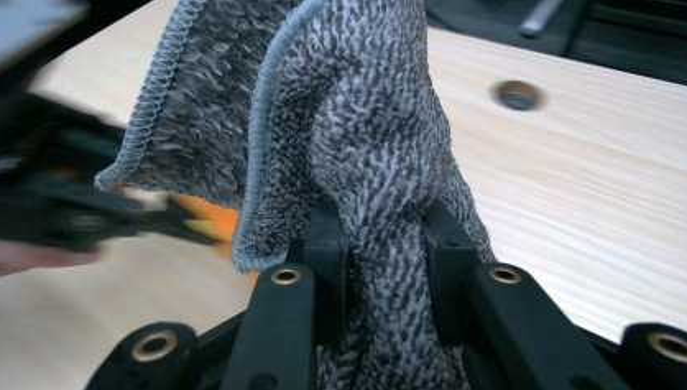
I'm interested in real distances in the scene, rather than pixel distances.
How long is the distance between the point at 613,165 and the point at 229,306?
338 millimetres

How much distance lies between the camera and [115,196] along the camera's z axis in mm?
167

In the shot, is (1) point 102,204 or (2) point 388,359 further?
(1) point 102,204

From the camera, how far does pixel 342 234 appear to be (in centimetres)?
7.8

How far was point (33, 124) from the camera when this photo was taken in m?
0.168

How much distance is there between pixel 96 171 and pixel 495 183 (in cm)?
28.5

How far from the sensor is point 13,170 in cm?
15.5

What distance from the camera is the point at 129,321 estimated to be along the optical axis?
10.02 inches

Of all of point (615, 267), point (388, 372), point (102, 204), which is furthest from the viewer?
point (615, 267)

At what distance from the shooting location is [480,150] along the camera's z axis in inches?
12.85

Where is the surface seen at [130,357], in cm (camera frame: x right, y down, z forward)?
(-3.2, 2.5, 5.4)

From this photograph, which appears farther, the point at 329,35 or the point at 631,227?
the point at 631,227

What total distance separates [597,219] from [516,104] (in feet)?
0.468

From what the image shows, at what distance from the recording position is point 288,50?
79mm

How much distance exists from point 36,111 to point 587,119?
16.55 inches

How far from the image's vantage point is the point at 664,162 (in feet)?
1.005

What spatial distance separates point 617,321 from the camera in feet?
0.766

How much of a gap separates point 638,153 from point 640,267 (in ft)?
0.384

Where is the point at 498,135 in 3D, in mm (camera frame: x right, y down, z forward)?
(146, -56, 336)

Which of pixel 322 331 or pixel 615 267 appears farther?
pixel 615 267

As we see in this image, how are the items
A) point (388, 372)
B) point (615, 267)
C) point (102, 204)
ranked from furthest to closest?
point (615, 267), point (102, 204), point (388, 372)

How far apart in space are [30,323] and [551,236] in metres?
0.393

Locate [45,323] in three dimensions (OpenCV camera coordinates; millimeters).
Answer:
(-217, 93, 257)
